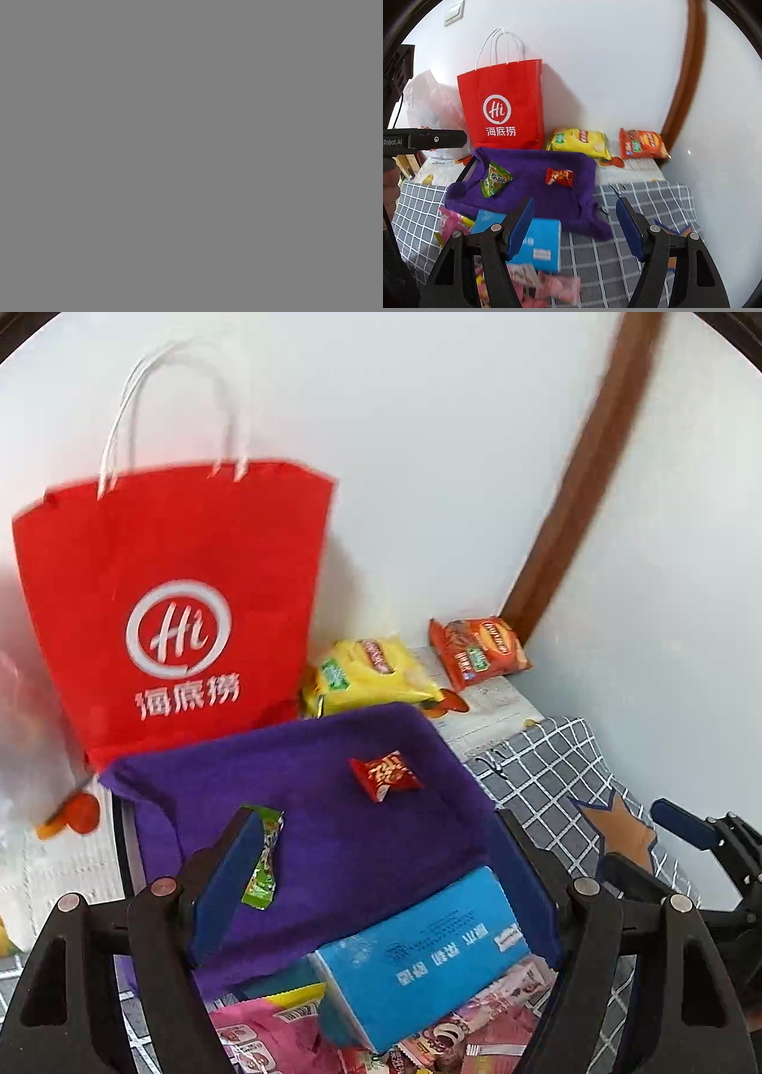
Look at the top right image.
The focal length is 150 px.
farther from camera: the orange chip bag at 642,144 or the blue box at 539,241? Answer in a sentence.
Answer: Measured from the camera, the farther of the orange chip bag at 642,144 and the blue box at 539,241 is the orange chip bag.
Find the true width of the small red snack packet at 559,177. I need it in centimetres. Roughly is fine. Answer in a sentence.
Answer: For the small red snack packet at 559,177, the width is 4 cm.
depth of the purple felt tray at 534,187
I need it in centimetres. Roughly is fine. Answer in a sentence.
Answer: From the lens, the purple felt tray at 534,187 is about 34 cm away.
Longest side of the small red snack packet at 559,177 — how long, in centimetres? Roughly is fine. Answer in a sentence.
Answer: The overall length of the small red snack packet at 559,177 works out to 7 cm.
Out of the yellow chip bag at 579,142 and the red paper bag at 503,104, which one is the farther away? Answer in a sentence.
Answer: As for the yellow chip bag at 579,142 and the red paper bag at 503,104, the farther away is the yellow chip bag.
